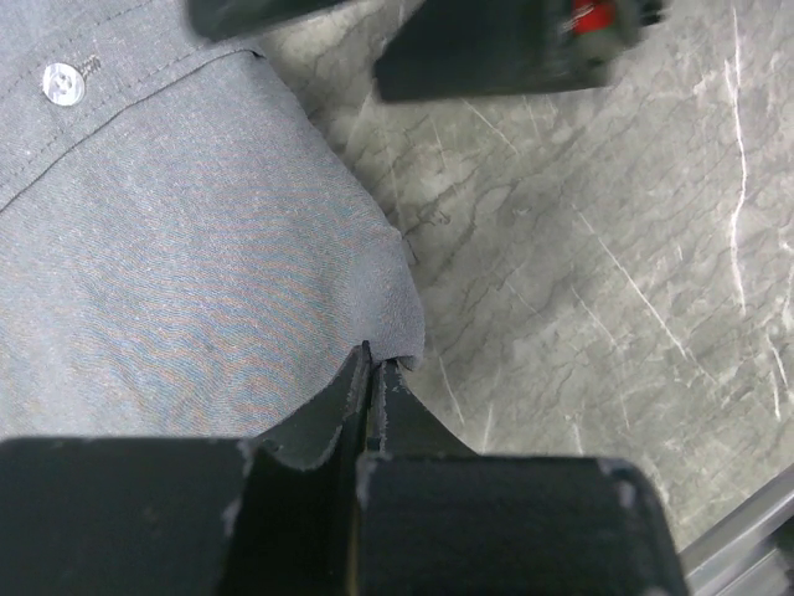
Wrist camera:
The depth of the grey cloth located at x=200, y=263 is 17.5 centimetres.
A gripper closing on the button located at x=62, y=83 needs an opening of about 1.5 centimetres.
The range from the camera to the button located at x=62, y=83 is 17.0 centimetres.
The distance separating the grey cloth located at x=200, y=263 and the button located at x=62, y=83 is roughly 7.9 centimetres.
